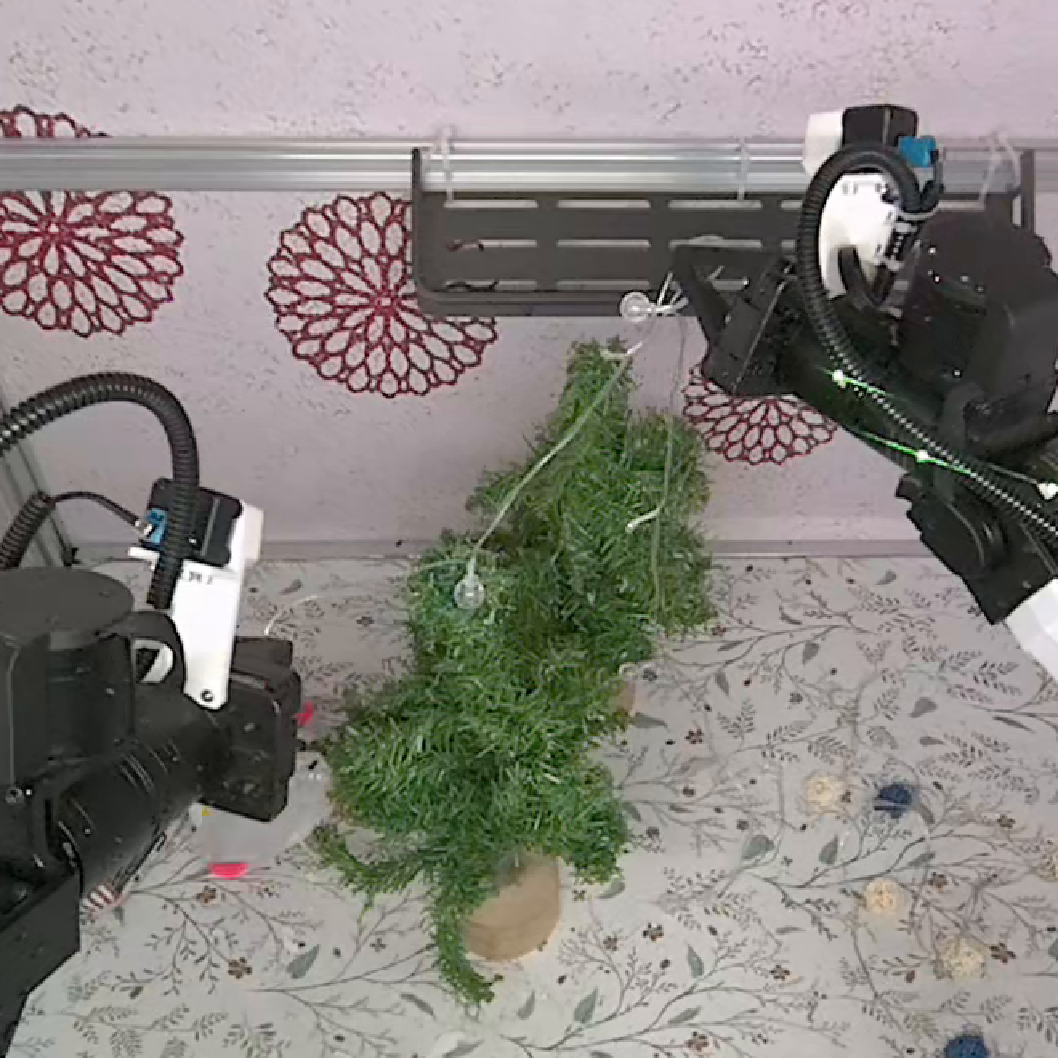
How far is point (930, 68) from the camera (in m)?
0.909
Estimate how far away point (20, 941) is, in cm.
39.5
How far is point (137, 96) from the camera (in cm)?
91.5
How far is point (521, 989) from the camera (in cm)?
93.4
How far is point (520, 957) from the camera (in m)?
0.950
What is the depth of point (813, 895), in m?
0.990
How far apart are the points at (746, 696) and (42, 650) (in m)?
0.802
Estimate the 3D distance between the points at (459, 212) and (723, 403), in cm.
33.2
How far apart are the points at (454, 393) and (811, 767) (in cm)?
48.4
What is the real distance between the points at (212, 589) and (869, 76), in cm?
69.5
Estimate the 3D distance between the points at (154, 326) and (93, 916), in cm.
52.2
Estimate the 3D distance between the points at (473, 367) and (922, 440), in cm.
63.3
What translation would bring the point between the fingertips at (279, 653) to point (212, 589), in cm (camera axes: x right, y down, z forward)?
-0.3, -2.7, -10.7
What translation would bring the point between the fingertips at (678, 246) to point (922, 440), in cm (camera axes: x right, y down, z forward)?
10.6, 12.8, -10.2
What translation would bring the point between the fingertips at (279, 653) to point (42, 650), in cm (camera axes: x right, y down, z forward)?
-2.6, 0.1, -22.1
